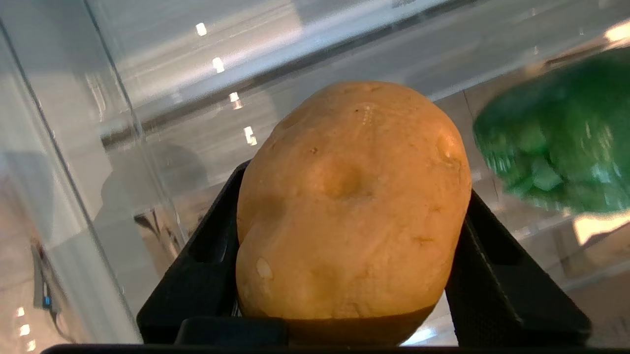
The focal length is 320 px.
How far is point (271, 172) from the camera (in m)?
0.080
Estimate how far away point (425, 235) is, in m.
0.075
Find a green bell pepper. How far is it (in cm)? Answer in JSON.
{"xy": [560, 137], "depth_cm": 12.9}
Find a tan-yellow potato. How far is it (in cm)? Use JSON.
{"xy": [352, 207], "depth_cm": 7.3}
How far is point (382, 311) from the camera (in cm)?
7.1
